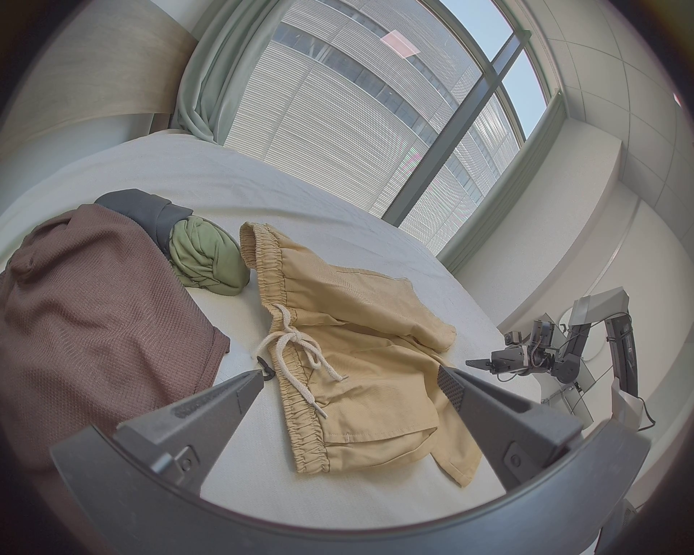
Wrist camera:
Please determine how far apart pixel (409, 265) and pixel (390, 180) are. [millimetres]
They're about 908 mm apart.
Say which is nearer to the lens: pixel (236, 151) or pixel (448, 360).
Pixel (448, 360) sits closer.
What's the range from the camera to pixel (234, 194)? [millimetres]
Depth: 404 mm.
